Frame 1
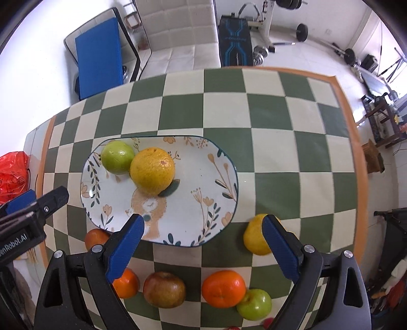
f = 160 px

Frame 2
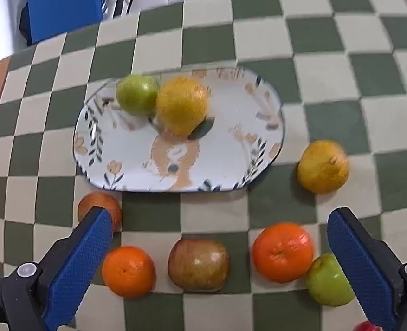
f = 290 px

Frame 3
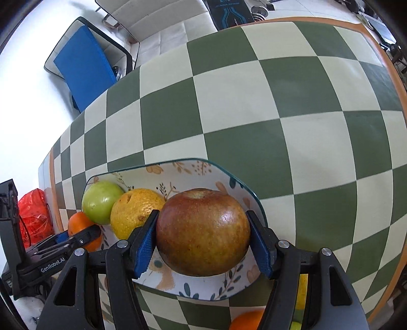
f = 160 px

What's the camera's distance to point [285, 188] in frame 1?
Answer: about 221 mm
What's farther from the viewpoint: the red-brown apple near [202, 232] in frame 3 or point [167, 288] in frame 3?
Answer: point [167, 288] in frame 3
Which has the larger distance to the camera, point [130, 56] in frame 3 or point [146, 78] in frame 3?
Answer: point [130, 56] in frame 3
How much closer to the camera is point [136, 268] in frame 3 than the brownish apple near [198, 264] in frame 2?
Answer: 211 mm
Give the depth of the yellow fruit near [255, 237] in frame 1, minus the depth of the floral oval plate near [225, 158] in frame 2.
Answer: -164 mm
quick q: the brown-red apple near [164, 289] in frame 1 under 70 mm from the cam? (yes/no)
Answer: no
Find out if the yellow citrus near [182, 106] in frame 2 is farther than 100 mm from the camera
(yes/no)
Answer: yes
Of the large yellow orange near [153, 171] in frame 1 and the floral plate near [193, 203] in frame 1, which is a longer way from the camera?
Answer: the floral plate
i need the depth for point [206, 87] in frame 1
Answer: about 266 mm
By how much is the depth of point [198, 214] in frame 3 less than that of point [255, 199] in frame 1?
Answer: 139 mm
